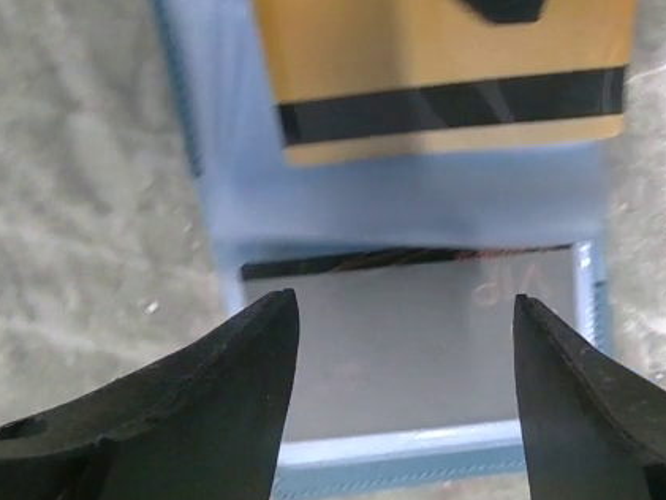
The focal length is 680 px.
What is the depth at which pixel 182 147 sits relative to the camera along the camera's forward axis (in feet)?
0.607

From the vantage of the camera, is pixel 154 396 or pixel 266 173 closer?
pixel 154 396

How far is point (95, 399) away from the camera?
0.303 feet

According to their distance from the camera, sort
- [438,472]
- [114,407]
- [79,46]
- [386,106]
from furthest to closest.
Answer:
[438,472], [79,46], [386,106], [114,407]

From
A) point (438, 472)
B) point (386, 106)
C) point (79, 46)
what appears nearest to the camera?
point (386, 106)

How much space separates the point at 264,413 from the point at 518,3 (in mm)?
96

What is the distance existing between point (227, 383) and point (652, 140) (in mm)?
127

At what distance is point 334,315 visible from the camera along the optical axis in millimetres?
180

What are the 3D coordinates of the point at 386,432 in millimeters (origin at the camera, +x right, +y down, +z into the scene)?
(15, 51, 190)

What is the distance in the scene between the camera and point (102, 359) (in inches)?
8.24

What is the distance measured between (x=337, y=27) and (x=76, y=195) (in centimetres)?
8.9

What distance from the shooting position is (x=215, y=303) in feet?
0.652

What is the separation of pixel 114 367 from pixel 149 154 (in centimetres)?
6.5

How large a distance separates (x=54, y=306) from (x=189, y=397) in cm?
12.9

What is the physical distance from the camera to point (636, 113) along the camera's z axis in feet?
0.546

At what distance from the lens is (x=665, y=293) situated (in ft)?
0.593

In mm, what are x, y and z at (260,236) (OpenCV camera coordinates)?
(-18, -3, 177)

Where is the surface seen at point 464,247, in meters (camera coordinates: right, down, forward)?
(0.033, -0.001, 0.170)

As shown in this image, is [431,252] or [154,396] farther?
[431,252]

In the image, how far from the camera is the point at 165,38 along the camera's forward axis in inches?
6.81

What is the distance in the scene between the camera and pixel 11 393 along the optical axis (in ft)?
0.711

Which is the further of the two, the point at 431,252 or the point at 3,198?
the point at 3,198
